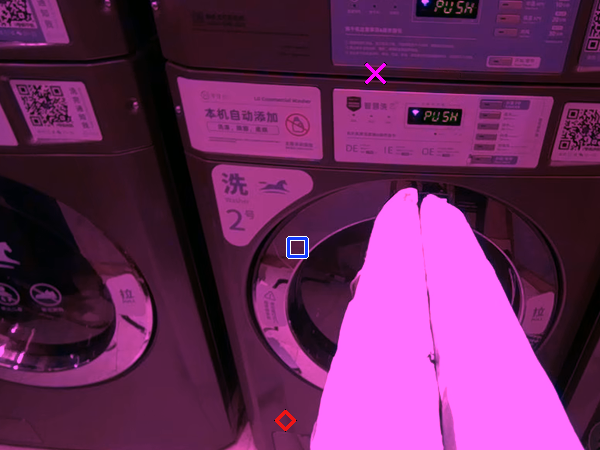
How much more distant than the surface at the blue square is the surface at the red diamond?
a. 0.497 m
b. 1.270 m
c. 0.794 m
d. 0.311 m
d. 0.311 m
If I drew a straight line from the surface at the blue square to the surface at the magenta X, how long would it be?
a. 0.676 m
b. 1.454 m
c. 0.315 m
c. 0.315 m
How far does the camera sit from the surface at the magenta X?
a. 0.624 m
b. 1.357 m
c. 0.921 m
a. 0.624 m
